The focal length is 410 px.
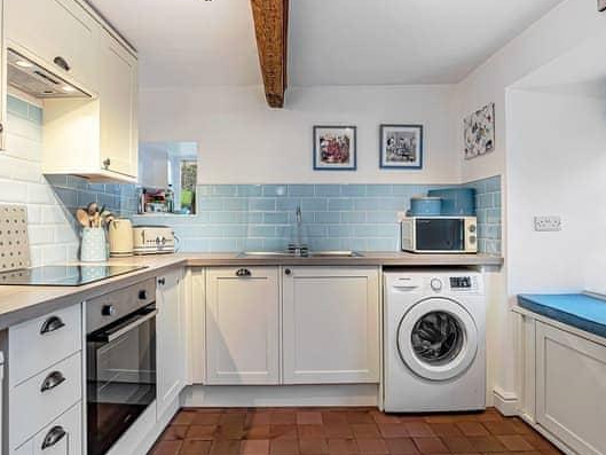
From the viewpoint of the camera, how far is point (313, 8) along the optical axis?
197 centimetres

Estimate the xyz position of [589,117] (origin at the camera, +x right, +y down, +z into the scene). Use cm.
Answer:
(170, -65, 241)

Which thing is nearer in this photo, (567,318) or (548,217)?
(567,318)

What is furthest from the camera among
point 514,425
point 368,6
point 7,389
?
point 514,425

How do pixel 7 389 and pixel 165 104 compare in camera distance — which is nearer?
pixel 7 389

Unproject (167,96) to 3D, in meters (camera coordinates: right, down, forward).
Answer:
(-1.04, -1.01, 3.13)

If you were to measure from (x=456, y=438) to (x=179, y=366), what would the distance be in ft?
5.32

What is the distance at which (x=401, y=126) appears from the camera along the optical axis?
3157 millimetres

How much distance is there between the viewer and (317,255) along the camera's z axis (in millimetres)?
2822

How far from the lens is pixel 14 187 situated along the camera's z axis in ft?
6.16

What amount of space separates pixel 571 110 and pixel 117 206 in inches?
118

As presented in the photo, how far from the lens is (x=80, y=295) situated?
1.34 meters

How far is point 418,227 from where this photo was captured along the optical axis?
2.78m

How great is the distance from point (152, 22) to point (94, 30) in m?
0.29

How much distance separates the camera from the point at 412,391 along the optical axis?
8.21 ft

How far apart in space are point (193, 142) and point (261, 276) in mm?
1284

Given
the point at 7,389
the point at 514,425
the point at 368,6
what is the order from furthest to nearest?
the point at 514,425, the point at 368,6, the point at 7,389

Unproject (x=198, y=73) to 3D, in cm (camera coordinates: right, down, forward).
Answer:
(-73, -108, 285)

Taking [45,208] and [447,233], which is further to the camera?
[447,233]

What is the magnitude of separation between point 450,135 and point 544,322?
159 cm

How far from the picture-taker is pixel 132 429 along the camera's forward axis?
5.88ft

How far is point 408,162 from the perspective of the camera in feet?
10.4

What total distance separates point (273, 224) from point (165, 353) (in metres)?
1.29
